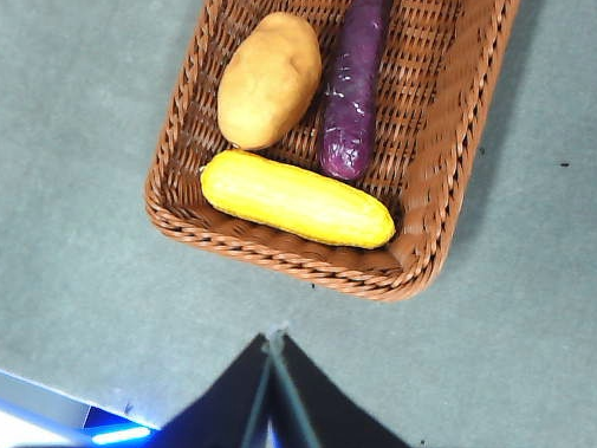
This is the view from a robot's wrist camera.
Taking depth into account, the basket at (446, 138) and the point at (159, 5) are 0.262 m apart.
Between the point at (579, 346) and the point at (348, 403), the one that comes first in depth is the point at (348, 403).
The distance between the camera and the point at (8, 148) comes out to 0.437 m.
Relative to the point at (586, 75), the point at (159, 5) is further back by 0.063 m.
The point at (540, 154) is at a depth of 0.369 m.
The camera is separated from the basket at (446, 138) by 0.329 m.
